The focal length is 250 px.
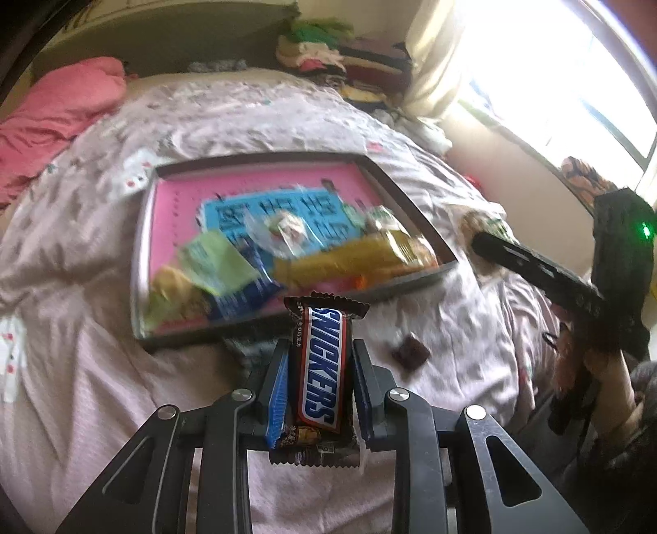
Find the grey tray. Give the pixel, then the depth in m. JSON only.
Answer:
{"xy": [142, 247], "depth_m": 0.184}

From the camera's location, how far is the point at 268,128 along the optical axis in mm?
451

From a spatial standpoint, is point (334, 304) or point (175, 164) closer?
point (334, 304)

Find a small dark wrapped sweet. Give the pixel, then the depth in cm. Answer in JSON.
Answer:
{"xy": [411, 353], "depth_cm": 20.5}

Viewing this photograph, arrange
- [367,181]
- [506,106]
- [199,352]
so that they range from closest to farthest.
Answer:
1. [199,352]
2. [367,181]
3. [506,106]

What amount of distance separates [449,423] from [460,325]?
0.20 meters

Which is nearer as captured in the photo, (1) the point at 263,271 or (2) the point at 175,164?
(1) the point at 263,271

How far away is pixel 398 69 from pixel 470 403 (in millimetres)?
2062

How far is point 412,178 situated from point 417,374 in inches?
12.95

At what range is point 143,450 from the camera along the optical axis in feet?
0.16

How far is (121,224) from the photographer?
198 millimetres

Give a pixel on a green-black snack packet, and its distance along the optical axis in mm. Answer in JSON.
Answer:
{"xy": [246, 349], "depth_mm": 152}

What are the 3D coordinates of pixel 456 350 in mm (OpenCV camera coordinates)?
(131, 68, 219)

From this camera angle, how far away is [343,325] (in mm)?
115

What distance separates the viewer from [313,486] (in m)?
0.13

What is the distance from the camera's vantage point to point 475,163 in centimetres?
136.1

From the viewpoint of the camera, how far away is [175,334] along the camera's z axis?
14.2cm

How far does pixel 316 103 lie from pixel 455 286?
0.75 m

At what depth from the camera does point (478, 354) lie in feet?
0.71

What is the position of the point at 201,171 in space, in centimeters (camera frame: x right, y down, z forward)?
(-15.5, -13.9, 27.5)
